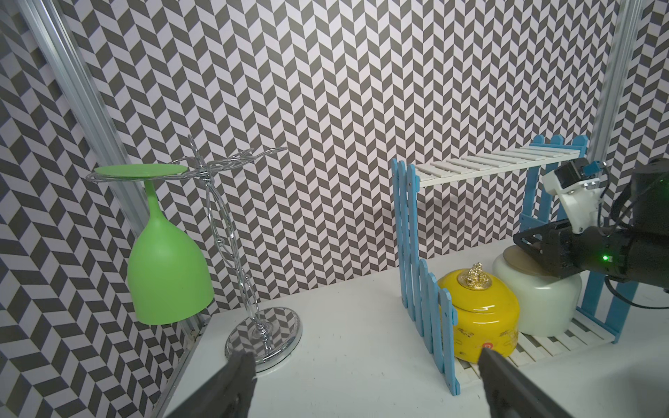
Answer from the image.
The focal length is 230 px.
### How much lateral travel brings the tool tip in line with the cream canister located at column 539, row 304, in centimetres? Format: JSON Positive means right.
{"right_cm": 29.1}

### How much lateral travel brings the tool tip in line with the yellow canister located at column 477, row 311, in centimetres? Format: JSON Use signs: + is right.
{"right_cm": 17.7}

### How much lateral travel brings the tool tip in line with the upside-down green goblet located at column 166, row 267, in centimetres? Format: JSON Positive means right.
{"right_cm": -22.9}

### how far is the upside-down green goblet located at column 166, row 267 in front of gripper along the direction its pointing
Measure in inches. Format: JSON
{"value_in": 6.6}

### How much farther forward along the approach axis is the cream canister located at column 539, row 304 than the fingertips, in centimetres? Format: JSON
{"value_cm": 21.5}

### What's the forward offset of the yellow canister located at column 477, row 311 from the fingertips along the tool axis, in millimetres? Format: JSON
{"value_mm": 187}

